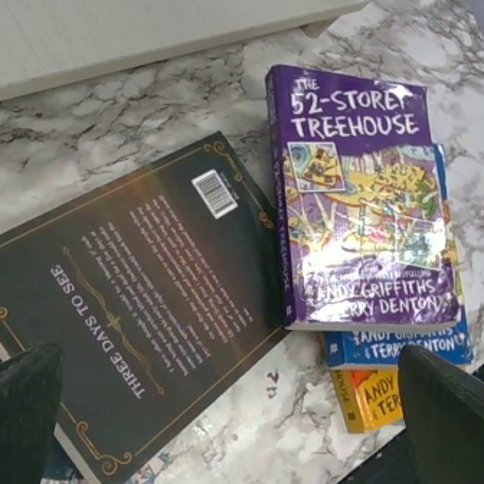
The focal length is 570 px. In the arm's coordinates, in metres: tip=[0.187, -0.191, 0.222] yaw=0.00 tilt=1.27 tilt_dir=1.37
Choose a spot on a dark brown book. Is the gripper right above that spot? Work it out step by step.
Dark brown book: at (150, 275)
Where the gripper would land: (40, 423)
Gap right in the image ≈ 0.046 m
Gap up in the image ≈ 0.087 m
Image right, in the arm's axes = (cos(yaw), sin(yaw)) = (cos(0.00), sin(0.00)) = (1.000, 0.000)
Image up, in the arm's axes = (-sin(yaw), cos(yaw)) = (0.000, 1.000)
Move = gap right · image right + gap up · image up = 0.046 · (1.000, 0.000) + 0.087 · (0.000, 1.000) = (0.046, 0.087) m
New position = tip + move = (0.187, -0.191) + (0.046, 0.087) = (0.233, -0.104) m
Distance to move = √(0.046² + 0.087²) = 0.098 m
Lined up (within 0.02 m)? 0.098 ≥ 0.02, so no
